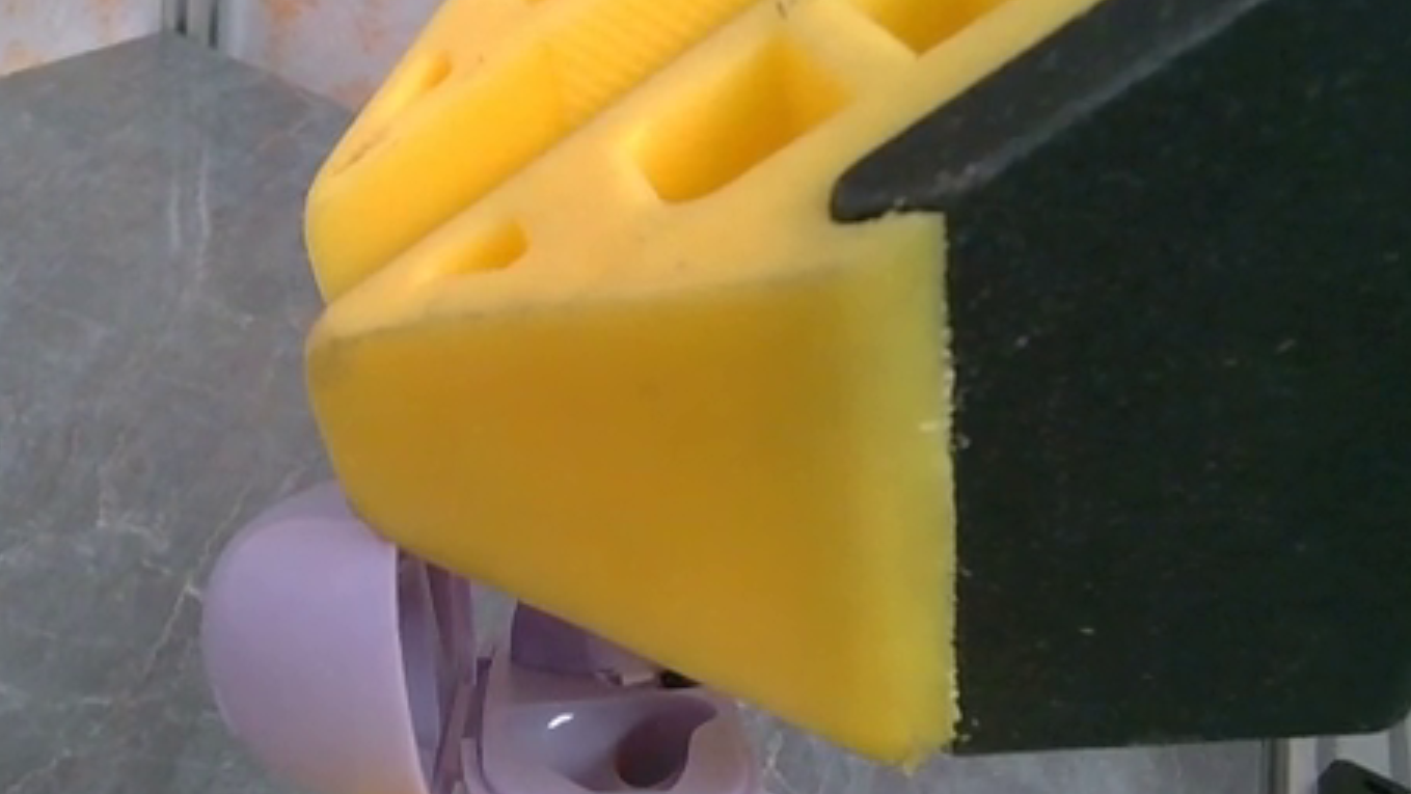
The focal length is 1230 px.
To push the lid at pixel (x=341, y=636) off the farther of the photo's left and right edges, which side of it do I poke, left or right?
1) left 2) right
1
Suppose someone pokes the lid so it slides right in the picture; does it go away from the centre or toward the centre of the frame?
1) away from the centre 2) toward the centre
2
